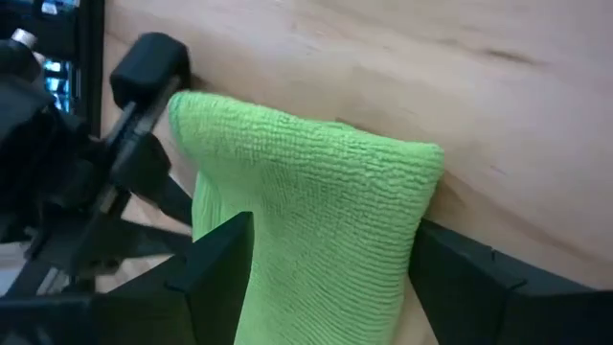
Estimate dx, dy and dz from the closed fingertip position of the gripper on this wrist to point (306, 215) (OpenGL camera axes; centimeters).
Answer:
(-1.0, 0.2, -0.7)

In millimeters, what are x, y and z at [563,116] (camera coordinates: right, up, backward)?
(61, 13, -72)

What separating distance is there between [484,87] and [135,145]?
6.42 inches

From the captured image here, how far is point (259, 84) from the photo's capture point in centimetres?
14.5

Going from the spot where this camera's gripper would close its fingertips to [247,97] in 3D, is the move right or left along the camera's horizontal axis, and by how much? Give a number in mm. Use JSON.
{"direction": "left", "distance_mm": 38}

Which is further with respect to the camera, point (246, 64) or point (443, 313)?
point (246, 64)

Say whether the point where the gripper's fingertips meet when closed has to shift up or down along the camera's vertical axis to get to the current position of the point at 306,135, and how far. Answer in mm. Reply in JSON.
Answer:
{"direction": "up", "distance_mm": 30}

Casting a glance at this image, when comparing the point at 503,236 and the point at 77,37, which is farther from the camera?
the point at 77,37

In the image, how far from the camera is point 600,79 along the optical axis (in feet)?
0.222

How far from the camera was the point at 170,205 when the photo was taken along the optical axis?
0.188 metres

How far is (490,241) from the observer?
8.4 centimetres

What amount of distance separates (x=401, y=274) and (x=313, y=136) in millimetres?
53

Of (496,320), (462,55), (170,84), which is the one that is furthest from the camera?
(170,84)

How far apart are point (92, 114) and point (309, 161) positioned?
12.80 inches

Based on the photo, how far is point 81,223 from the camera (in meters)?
0.149

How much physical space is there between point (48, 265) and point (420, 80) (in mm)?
176

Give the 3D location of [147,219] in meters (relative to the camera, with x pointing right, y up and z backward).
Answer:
(-0.119, -0.037, -0.237)

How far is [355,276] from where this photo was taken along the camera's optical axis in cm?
10.5

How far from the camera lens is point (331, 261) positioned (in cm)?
11.2

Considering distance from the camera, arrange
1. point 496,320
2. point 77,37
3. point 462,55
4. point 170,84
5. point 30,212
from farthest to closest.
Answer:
point 77,37 → point 170,84 → point 30,212 → point 462,55 → point 496,320

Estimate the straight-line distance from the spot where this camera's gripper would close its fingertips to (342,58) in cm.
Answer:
5.9

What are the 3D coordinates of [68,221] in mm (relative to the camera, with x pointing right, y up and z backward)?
(-114, -24, -149)

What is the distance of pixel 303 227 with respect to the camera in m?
0.119

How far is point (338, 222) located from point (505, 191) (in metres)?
0.050

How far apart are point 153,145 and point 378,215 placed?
0.458 ft

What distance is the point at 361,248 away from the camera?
10.2 cm

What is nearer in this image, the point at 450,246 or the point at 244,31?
the point at 450,246
